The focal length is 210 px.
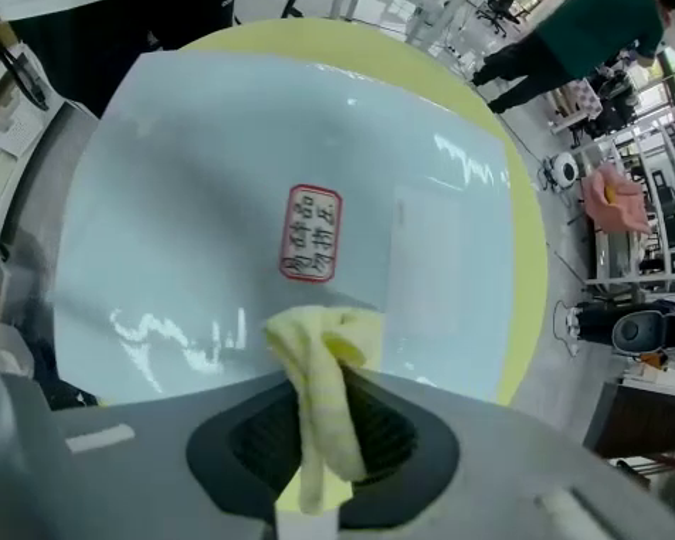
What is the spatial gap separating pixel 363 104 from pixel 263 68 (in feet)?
0.376

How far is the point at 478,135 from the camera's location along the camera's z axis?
0.230m

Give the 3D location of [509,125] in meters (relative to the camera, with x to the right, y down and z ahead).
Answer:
(1.554, -1.270, 1.368)

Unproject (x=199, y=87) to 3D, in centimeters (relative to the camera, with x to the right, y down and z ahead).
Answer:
(-13.7, -18.1, 14.6)

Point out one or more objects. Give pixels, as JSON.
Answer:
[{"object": "label", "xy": [314, 233]}, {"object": "panel", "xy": [237, 190]}, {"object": "cloth", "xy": [324, 374]}]

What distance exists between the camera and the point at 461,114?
0.226m

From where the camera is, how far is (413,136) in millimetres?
202

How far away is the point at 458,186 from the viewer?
21.6cm

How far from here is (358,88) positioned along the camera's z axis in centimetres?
18.8

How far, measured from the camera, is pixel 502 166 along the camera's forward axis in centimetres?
23.8

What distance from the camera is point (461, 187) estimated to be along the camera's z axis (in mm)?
217

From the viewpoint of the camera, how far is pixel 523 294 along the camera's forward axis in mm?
244

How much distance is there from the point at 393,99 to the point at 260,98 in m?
0.146

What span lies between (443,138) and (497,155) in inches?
4.03

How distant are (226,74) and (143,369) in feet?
0.965
